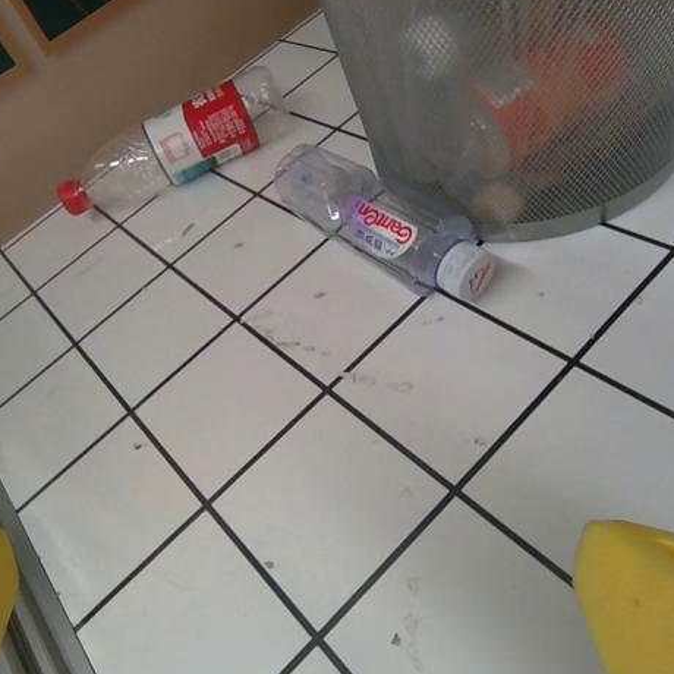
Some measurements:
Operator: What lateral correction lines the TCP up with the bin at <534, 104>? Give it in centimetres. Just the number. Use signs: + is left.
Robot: -13.0
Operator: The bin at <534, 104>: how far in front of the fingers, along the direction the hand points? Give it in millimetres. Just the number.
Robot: 258
